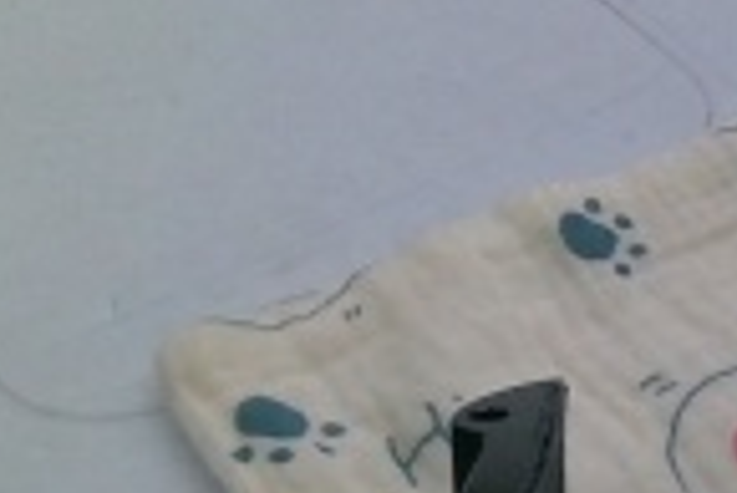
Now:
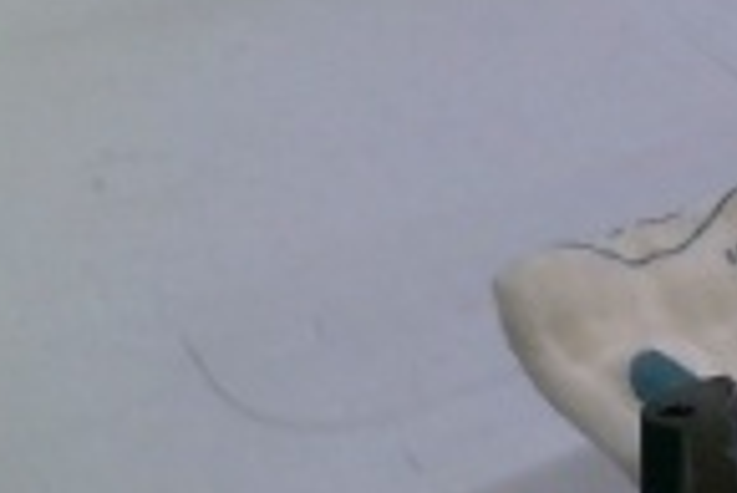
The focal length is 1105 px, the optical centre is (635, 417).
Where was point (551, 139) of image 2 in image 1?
[374, 69]
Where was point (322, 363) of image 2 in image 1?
[117, 344]
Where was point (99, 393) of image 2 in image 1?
out of view
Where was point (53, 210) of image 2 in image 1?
out of view
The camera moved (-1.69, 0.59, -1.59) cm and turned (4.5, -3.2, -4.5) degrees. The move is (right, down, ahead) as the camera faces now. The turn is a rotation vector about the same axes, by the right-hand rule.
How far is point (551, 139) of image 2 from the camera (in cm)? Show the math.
Same point in image 1: (374, 69)
Lens distortion: small
Without the rotation = (374, 69) rotated by (-4.5, 3.2, 4.5) degrees = (467, 149)
Shift in x = 467 - 551 = -84 px
Pixels from centre = 467 - 635 = -168 px
Depth = (focal length * move right - pixels from centre * move ahead) / shift = (1105 * (-1.69) - (-168) * (-1.59)) / (-84) = (-1867.45 - 267.12) / (-84) = -2134.57 / (-84) = 25.4 cm
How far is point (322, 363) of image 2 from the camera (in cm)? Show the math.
Same point in image 1: (117, 344)
Lens distortion: small
Without the rotation = (117, 344) rotated by (-4.5, 3.2, 4.5) degrees = (196, 395)
Shift in x = 196 - 322 = -126 px
Pixels from centre = 196 - 635 = -439 px
Depth = (focal length * move right - pixels from centre * move ahead) / shift = (1105 * (-1.69) - (-439) * (-1.59)) / (-126) = (-1867.45 - 698.01) / (-126) = -2565.46 / (-126) = 20.4 cm
